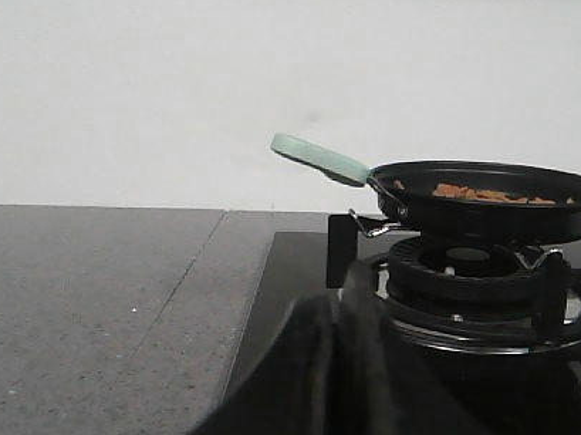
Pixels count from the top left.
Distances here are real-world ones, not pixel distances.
* **measured distance point (326, 71) to point (343, 266):** 313mm
* **3D distance between point (74, 351) and point (516, 260):** 272mm
* **point (53, 324) camera range:** 460mm
* **point (326, 71) vs point (343, 266) closest:** Point (343, 266)
* **point (162, 47) distance from point (102, 313):** 333mm
* **point (162, 47) vs point (102, 313) nearer camera:** Point (102, 313)
